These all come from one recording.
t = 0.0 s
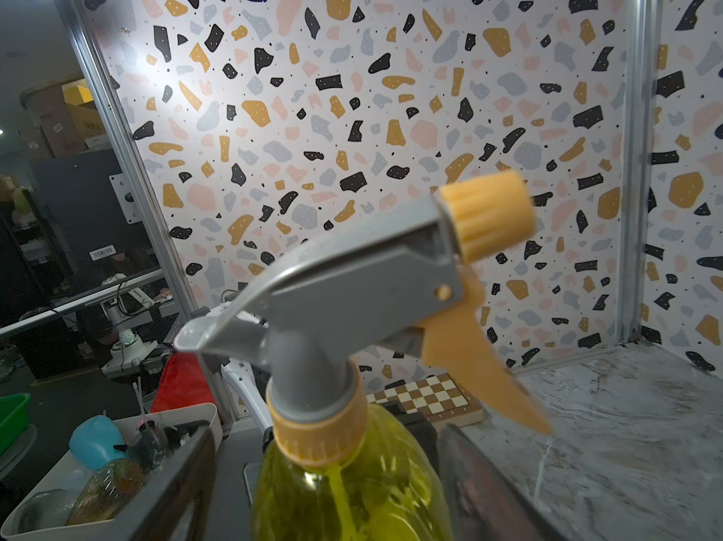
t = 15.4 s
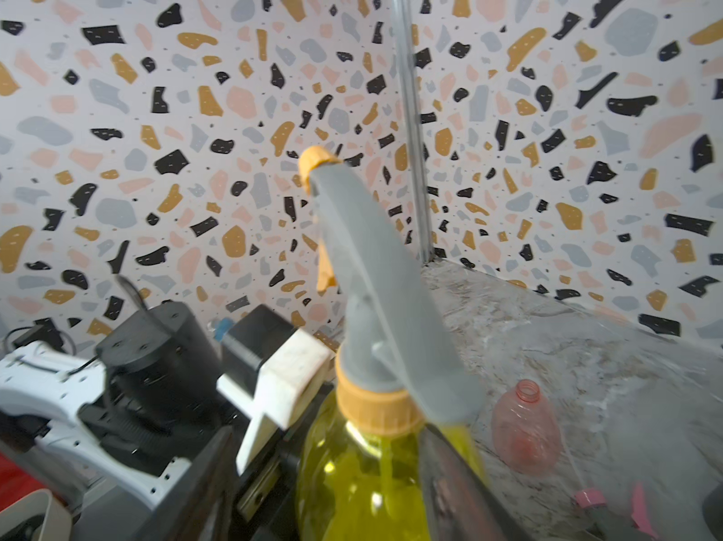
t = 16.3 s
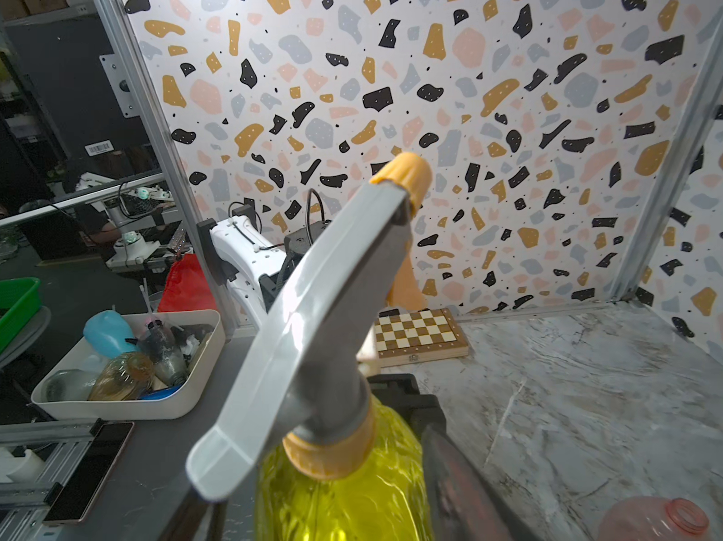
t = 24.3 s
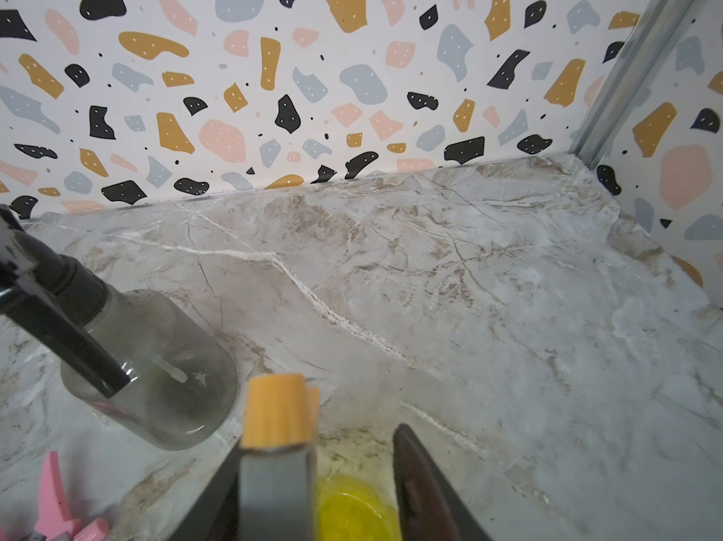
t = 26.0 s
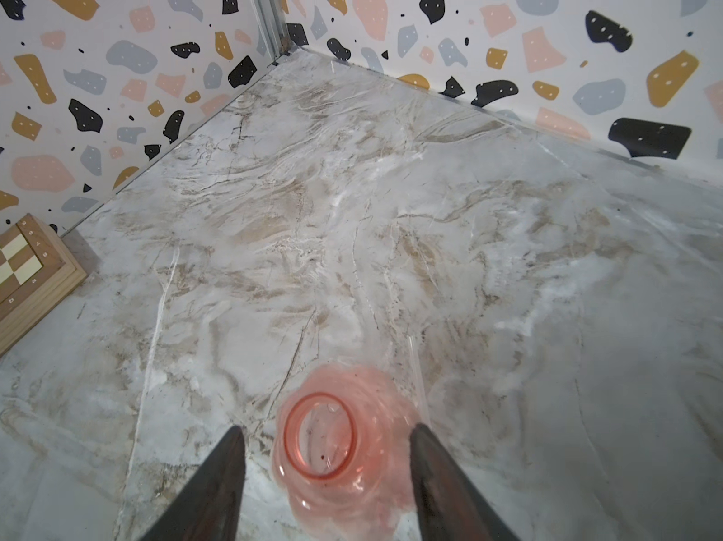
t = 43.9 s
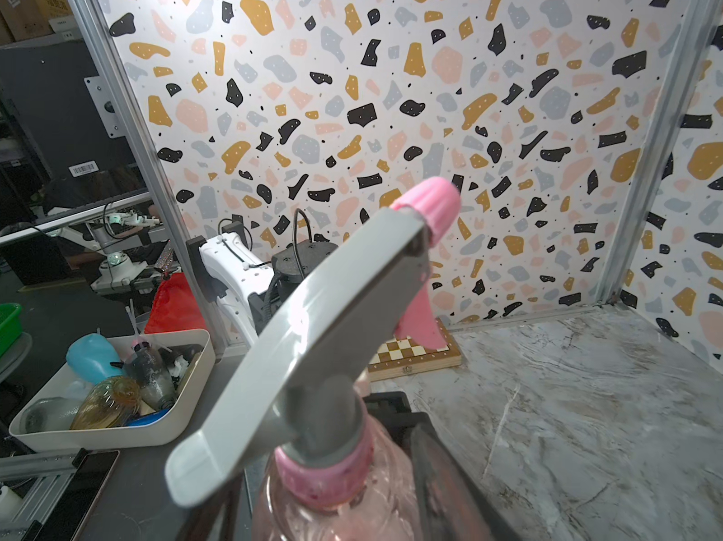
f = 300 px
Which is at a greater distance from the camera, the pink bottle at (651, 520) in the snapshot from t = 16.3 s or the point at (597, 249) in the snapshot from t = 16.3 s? point at (597, 249) in the snapshot from t = 16.3 s
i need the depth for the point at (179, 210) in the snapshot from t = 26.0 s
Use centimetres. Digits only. 34.5
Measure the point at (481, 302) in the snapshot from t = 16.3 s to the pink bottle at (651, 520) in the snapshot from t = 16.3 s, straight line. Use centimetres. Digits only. 51.3
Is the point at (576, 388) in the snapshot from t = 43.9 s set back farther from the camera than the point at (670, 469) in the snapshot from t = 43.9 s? yep
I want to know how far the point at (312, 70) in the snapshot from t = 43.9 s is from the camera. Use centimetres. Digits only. 56.4
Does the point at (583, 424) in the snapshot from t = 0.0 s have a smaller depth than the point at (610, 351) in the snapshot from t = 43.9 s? yep
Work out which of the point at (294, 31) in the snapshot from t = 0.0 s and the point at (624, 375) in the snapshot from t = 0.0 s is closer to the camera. point at (294, 31) in the snapshot from t = 0.0 s
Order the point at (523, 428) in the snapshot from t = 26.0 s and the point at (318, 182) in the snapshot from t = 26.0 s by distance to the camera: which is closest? point at (523, 428) in the snapshot from t = 26.0 s
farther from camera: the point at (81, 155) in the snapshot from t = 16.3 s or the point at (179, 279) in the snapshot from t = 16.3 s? point at (179, 279) in the snapshot from t = 16.3 s
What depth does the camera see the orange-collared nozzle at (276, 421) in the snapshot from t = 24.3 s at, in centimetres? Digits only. 6.4
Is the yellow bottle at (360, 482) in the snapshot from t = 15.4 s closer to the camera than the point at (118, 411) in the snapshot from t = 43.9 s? yep
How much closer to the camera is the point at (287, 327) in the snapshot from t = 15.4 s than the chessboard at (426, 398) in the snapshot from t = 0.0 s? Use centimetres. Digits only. 53.9
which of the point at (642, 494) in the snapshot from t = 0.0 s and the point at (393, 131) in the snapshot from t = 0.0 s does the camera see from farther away point at (393, 131) in the snapshot from t = 0.0 s
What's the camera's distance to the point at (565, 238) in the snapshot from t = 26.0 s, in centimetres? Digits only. 28.1
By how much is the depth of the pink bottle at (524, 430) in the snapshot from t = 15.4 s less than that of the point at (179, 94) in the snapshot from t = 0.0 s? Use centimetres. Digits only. 12.0
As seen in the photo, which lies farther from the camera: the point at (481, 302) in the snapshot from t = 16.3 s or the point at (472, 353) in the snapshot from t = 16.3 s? point at (481, 302) in the snapshot from t = 16.3 s
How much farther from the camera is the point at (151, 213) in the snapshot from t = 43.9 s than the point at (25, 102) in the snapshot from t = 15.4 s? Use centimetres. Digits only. 32.5
